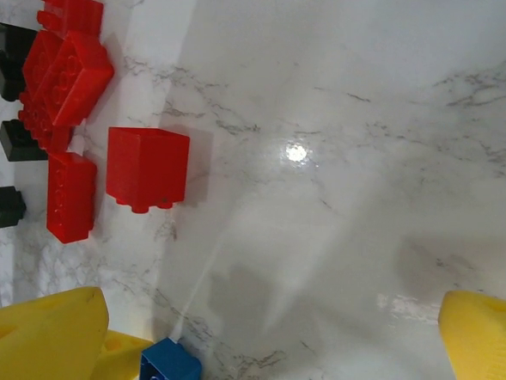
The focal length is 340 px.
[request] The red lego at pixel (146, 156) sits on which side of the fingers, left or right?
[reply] left
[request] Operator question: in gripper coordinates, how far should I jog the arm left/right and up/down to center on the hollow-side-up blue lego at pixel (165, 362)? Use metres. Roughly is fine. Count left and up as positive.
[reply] 0.06, -0.11
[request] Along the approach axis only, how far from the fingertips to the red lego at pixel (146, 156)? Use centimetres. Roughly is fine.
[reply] 9
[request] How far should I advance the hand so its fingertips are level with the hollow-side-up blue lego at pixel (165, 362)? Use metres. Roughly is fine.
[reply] 0.06
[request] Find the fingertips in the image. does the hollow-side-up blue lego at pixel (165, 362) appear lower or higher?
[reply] lower
